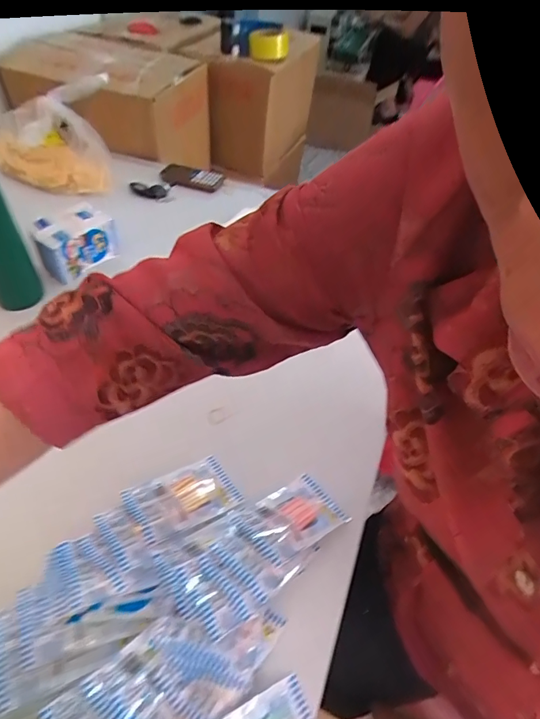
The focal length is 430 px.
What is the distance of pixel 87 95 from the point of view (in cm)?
113.3

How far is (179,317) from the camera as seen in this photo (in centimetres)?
26.7

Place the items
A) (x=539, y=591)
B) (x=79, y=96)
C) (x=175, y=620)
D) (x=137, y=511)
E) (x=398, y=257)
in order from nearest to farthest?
(x=398, y=257), (x=539, y=591), (x=175, y=620), (x=137, y=511), (x=79, y=96)

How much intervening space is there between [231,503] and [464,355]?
0.309 m

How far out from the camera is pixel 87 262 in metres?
0.713

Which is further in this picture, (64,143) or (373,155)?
(64,143)

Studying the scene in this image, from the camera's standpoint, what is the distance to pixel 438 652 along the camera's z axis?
42.6 cm

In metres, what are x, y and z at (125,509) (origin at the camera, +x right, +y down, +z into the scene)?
(-0.136, 0.142, 0.407)

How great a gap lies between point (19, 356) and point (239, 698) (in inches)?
11.38

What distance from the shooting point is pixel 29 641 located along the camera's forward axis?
0.328m

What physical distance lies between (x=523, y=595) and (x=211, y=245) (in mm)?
283

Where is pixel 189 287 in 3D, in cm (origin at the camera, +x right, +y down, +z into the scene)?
(-4.9, -4.3, 26.0)

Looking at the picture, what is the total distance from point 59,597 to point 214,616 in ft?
0.414

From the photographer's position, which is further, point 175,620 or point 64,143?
point 64,143

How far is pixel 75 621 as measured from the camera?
0.341m

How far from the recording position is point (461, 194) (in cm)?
19.6

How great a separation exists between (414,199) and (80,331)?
200 millimetres

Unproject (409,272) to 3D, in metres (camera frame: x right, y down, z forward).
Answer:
(0.070, -0.044, 0.219)

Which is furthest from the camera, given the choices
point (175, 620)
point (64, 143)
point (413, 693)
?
point (64, 143)

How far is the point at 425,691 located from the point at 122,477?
447 millimetres

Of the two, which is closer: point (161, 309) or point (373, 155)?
point (373, 155)

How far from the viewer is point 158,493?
42.8 cm

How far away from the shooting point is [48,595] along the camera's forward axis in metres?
0.348
